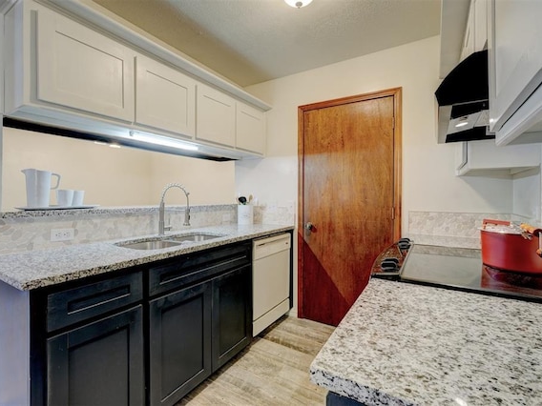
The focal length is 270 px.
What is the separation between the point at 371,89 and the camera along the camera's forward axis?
235 centimetres

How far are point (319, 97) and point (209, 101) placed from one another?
108 centimetres

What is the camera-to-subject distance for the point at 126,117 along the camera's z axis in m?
1.63

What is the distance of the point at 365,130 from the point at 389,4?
0.91 m

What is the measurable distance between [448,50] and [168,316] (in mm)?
2194

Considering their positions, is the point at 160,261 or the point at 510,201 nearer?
the point at 160,261

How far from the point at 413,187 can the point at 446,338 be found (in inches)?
71.4

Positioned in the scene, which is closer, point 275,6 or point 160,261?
point 160,261

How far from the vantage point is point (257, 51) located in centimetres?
234

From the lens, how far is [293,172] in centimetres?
274

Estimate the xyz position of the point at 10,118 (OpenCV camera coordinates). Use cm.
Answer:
(-141, -46, 147)

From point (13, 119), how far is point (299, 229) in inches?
87.2

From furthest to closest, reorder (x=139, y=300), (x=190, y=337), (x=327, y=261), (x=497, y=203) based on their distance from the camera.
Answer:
(x=327, y=261)
(x=497, y=203)
(x=190, y=337)
(x=139, y=300)

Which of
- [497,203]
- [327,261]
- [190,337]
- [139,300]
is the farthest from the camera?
[327,261]

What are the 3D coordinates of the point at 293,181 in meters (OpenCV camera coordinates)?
(0.23, -0.22, 2.74)

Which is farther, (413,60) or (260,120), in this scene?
(260,120)

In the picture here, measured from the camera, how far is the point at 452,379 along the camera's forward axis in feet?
1.52

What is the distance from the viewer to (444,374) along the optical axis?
480 millimetres

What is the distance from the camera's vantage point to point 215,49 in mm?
2302

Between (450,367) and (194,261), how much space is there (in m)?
1.37

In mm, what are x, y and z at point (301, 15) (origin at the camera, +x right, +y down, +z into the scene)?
(215, -1330, 1878)

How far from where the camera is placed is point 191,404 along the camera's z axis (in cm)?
157

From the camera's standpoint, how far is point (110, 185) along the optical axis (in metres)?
3.70
